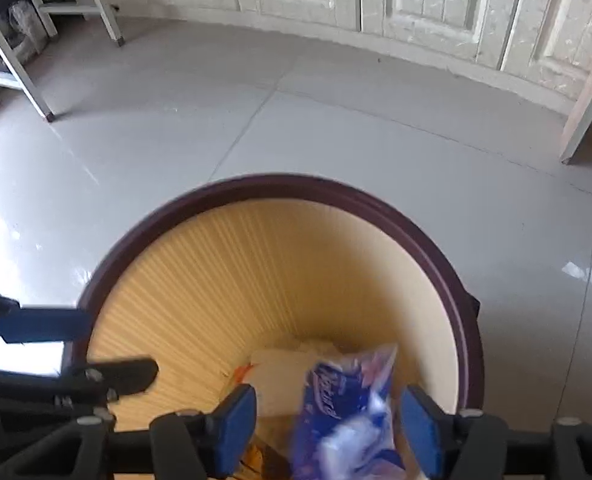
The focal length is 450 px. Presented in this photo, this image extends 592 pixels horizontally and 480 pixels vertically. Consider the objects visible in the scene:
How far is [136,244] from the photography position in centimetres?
28.8

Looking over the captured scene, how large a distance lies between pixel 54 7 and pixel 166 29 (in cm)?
46.3

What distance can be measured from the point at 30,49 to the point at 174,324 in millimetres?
1511

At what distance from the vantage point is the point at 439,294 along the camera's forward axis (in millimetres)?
252

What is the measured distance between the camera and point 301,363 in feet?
1.38

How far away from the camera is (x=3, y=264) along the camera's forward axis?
932 millimetres

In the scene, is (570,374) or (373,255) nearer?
(373,255)

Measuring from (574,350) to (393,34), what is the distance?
80.7 cm

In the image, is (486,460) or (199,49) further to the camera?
(199,49)

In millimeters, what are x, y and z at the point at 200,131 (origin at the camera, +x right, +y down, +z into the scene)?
(-223, -256, 1019)

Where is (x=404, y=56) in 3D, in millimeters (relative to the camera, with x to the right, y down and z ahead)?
(260, -463, 1039)

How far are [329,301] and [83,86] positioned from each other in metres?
1.16

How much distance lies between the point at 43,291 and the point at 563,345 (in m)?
1.05

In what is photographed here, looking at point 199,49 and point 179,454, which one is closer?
point 179,454

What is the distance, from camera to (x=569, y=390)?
644 mm

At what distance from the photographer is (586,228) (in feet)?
2.56

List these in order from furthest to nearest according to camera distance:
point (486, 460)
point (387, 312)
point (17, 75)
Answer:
1. point (17, 75)
2. point (387, 312)
3. point (486, 460)

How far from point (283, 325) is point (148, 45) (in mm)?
1122

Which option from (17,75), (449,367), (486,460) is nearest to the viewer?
(486,460)

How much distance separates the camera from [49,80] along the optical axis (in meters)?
1.25

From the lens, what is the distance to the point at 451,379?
23.8cm

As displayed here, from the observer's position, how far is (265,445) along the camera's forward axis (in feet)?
1.30

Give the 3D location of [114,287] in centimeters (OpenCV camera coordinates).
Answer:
(-12.1, 2.9, 28.2)
